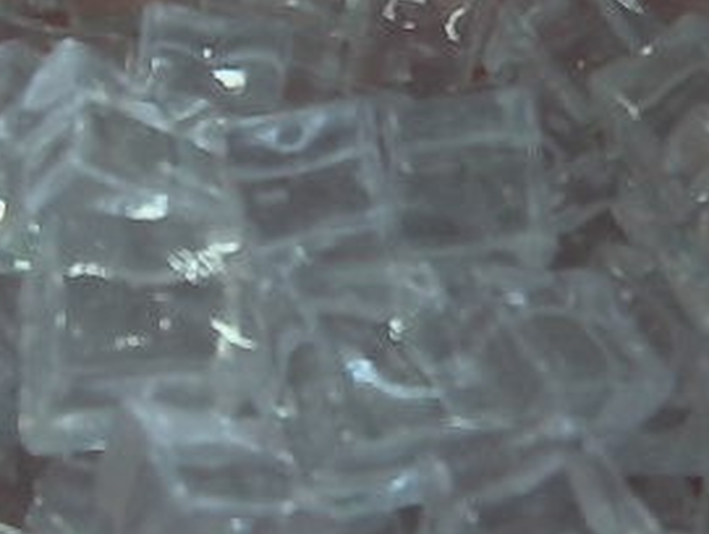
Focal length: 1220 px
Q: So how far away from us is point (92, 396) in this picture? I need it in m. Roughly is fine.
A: It's roughly 0.15 metres from the lens.
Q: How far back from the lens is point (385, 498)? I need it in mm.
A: Somewhere near 147 millimetres.
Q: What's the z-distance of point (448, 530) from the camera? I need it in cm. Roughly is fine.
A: It's about 15 centimetres away.
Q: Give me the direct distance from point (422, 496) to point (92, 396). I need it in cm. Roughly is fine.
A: approx 4 centimetres
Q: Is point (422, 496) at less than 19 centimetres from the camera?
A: yes
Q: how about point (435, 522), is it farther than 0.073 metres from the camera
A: yes
